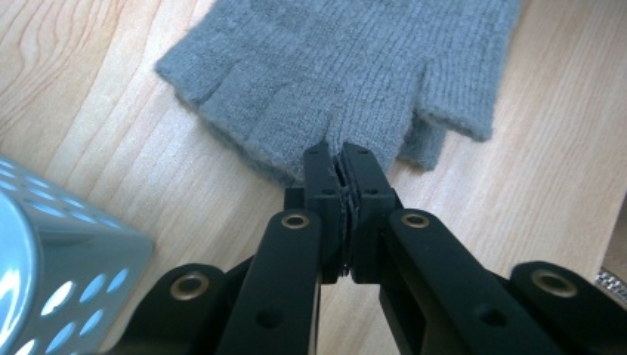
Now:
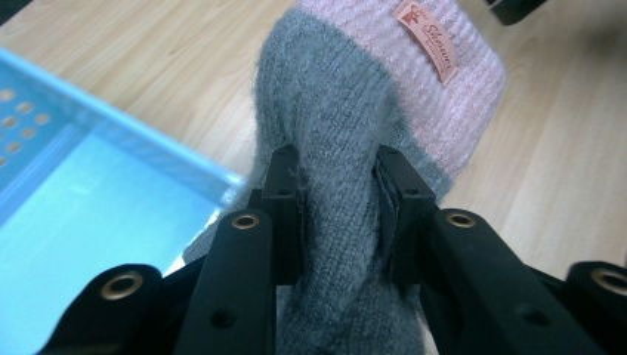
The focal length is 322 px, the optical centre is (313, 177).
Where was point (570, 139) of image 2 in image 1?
[562, 37]
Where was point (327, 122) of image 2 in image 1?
moved
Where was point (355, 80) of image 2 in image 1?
moved
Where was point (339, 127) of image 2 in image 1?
moved
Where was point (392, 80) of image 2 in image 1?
moved
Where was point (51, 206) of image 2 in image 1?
out of view
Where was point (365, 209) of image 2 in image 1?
moved
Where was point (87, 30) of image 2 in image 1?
out of view
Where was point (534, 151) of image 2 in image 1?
[509, 53]
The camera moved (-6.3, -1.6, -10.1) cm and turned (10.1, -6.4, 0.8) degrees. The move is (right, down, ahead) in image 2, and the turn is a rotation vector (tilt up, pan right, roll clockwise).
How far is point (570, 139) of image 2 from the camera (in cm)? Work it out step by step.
Match in image 1: (562, 37)
Lens distortion: small
With the camera's turn undone = (562, 37) rotated by (-10.1, 6.4, -0.8) degrees = (605, 87)
Parallax in y = 87 - 139 = -52 px
Pixels from centre = 87 - 177 = -90 px
Depth = (focal length * move down - pixels from centre * move ahead) / parallax = (322 * (-1.6) - (-90) * (-10.1)) / (-52) = (-515.2 - 909) / (-52) = -1424.2 / (-52) = 27.4 cm
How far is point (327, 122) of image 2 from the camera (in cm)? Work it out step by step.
Match in image 1: it moved, so can't triangulate
Depth by eye: about 9.5 cm
